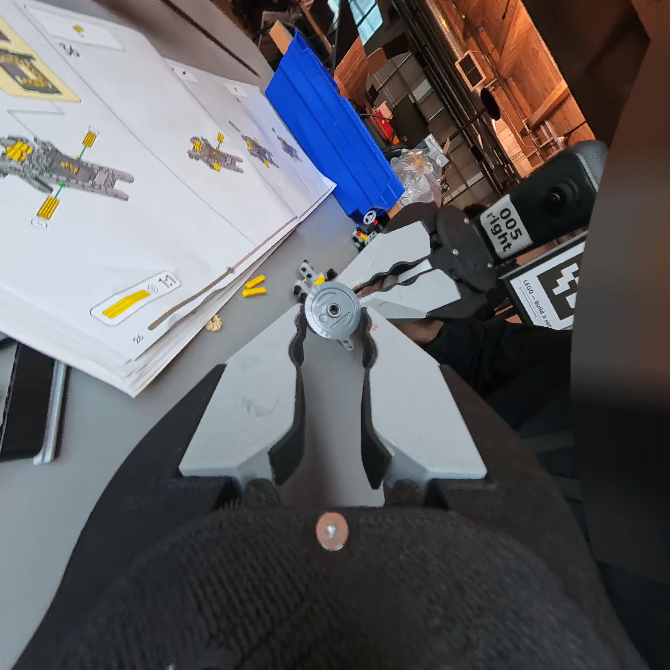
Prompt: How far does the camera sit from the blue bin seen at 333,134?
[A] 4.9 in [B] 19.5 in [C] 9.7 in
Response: [B]

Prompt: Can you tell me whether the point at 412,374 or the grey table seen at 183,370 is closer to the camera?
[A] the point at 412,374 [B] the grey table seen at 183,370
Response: [A]

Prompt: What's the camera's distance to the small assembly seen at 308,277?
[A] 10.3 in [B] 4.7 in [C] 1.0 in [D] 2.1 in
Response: [A]

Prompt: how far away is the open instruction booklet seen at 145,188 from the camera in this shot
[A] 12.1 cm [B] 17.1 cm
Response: [B]

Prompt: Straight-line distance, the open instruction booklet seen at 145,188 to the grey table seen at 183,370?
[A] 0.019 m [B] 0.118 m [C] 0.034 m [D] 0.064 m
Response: [B]

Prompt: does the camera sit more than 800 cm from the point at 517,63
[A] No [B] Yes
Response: [A]

